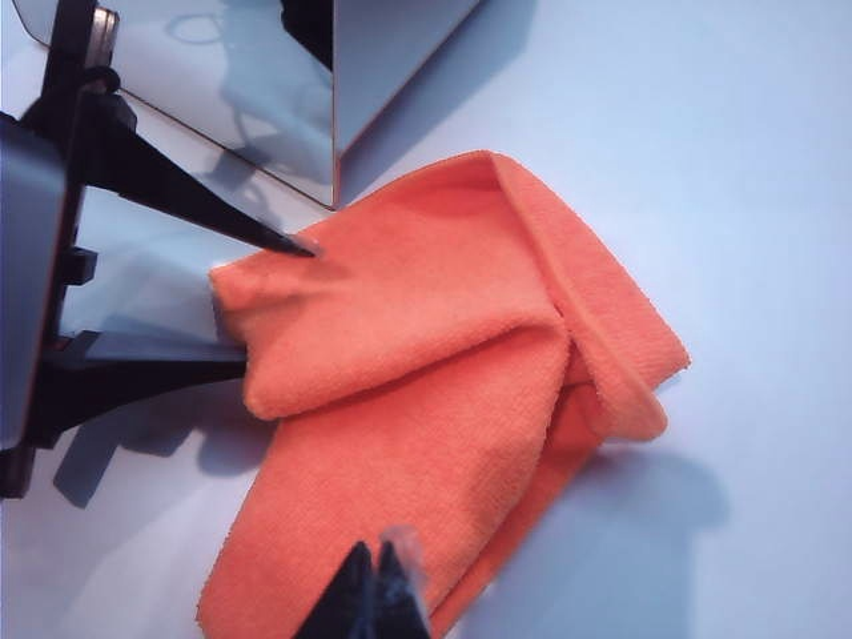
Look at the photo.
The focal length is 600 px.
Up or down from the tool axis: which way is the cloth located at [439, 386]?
Down

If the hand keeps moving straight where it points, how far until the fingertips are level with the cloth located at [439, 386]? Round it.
11 centimetres

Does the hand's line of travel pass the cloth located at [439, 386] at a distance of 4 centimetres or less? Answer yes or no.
No

